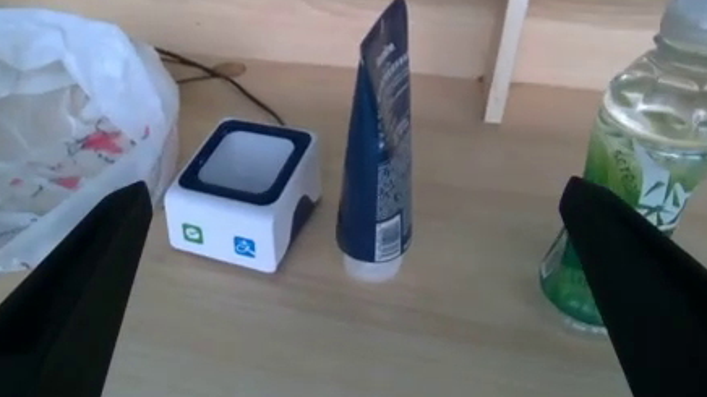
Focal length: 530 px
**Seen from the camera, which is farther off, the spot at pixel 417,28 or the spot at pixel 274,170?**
the spot at pixel 417,28

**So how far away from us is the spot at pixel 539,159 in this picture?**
54.5 centimeters

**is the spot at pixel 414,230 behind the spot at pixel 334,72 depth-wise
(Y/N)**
N

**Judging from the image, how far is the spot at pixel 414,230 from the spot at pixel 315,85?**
28.8 centimeters

